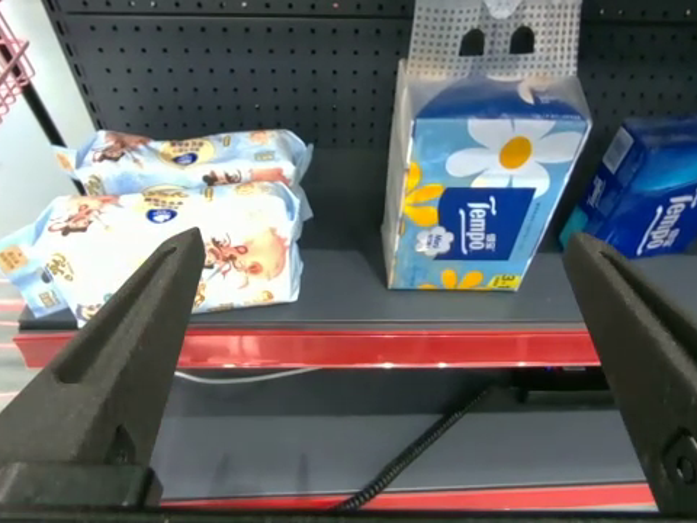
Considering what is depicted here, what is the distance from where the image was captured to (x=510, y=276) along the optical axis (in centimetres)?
47.0

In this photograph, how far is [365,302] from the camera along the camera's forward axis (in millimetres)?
475

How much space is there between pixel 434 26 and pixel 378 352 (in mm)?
284

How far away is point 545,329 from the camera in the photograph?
0.468 m

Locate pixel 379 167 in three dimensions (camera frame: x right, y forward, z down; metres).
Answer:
(0.042, 0.628, -0.122)

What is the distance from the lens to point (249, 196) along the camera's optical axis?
419 mm

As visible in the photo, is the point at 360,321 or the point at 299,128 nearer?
the point at 360,321

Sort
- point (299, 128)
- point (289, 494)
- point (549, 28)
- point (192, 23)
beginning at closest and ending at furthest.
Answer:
point (549, 28) < point (192, 23) < point (299, 128) < point (289, 494)

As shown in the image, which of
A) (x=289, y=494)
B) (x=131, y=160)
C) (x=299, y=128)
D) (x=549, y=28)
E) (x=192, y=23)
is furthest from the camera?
(x=289, y=494)

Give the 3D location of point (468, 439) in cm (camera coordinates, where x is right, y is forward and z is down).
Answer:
(19.9, 79.4, 29.4)

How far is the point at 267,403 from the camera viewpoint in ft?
2.690

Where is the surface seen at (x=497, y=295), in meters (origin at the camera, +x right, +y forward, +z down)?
(0.151, 0.487, 0.035)

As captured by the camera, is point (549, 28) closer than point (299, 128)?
Yes

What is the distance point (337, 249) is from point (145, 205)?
202 mm

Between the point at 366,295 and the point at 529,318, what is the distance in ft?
0.526

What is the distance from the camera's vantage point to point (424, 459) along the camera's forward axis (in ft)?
2.534

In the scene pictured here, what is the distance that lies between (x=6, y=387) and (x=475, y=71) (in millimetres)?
968

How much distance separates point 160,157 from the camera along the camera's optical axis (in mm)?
461

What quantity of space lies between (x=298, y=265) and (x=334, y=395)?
431 mm

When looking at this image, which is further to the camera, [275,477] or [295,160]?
[275,477]

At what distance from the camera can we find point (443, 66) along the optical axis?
359mm

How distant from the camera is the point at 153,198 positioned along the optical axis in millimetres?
418

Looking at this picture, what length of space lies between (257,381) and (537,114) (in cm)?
66.0
